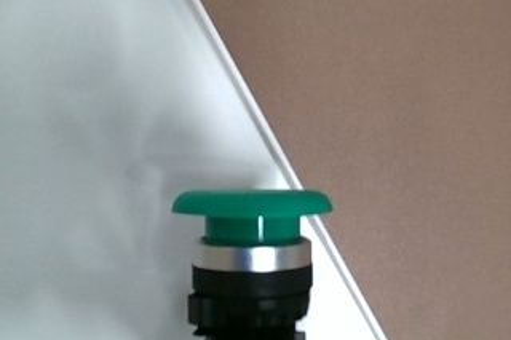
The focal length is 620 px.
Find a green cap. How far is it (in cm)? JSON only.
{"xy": [241, 217], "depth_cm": 13.8}
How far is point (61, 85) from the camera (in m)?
0.182
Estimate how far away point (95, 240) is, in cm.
18.6
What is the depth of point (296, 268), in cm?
14.3
